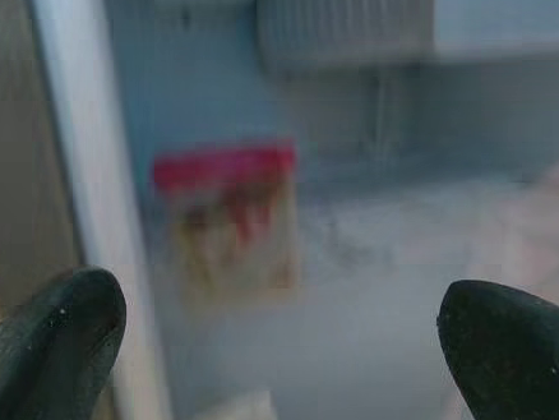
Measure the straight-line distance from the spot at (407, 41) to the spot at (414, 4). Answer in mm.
16 mm.
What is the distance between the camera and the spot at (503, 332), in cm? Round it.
8 cm.
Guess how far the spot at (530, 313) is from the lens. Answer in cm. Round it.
8 cm.
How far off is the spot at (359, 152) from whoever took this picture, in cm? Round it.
54 cm.
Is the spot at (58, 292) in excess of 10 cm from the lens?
No.
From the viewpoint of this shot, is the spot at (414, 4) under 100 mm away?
No.
